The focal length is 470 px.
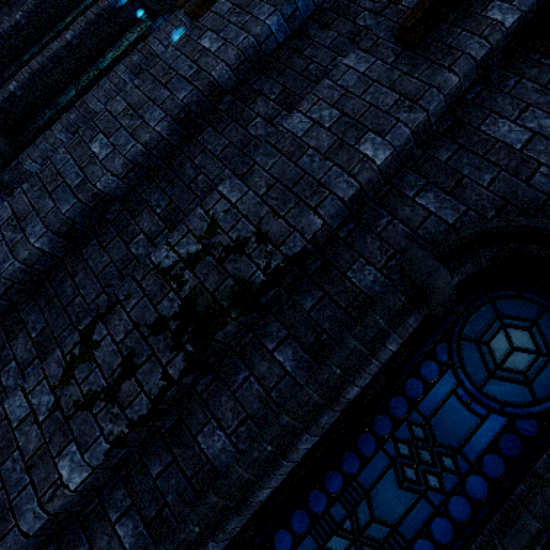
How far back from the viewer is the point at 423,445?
3192 millimetres

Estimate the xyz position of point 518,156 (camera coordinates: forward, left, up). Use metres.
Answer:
(3.04, -1.75, 0.85)

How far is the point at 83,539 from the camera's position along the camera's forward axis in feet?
11.9

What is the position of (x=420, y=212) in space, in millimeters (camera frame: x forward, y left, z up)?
(3255, -1072, 464)

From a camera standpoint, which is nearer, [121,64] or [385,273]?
[385,273]

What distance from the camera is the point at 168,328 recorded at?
355 cm

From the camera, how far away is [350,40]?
13.6 ft

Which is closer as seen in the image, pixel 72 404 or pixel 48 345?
pixel 72 404

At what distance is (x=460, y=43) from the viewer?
3.24 metres

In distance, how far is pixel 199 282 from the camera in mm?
3570

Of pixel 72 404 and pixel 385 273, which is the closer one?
pixel 385 273

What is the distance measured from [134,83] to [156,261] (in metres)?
2.17

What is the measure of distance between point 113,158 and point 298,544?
3524mm

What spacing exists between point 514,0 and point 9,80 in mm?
13392

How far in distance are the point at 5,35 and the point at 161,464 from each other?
1544cm

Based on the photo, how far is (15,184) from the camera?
11240mm

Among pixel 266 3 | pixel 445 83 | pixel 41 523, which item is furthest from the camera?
pixel 266 3

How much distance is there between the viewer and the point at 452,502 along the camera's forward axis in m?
3.01

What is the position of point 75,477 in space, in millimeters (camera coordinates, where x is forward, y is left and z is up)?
(3487, 1255, -1281)

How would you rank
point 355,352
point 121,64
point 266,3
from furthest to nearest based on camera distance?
point 121,64 > point 266,3 > point 355,352

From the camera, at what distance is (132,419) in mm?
3448

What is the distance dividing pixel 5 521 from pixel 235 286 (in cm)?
210

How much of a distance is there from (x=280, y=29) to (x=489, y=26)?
212 centimetres
